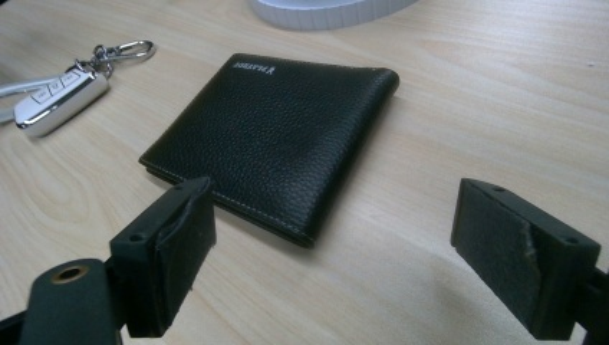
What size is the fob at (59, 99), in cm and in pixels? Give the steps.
Physical size: about 6.6 cm
Endpoints: (18, 127), (100, 73)
Apparent size = sqrt((100 - 18)^2 + (127 - 73)^2) = 98 px
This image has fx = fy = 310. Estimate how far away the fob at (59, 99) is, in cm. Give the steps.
Distance = focal length * physical size / apparent size = 310 * 6.6 / 98 = 20.9 cm
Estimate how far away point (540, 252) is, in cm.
6.5
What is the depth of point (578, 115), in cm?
14.0
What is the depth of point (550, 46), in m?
0.163
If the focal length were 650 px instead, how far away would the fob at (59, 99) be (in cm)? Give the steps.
Distance = focal length * physical size / apparent size = 650 * 6.6 / 98 = 43.8 cm
